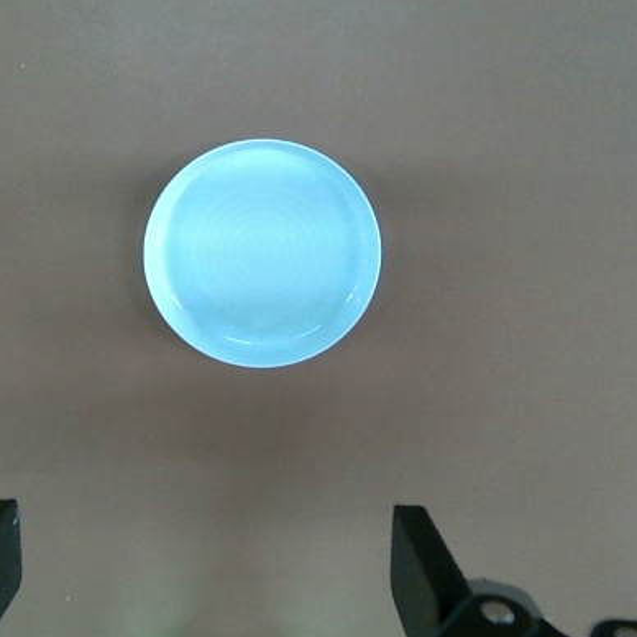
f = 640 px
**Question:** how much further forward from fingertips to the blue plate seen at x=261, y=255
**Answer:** 35.3 cm

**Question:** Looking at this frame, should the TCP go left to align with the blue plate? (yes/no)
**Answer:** no

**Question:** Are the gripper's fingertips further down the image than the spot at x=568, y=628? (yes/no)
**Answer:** no

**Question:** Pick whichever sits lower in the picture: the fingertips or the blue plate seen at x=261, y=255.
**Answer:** the fingertips

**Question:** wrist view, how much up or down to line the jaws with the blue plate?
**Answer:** 4.6 cm up

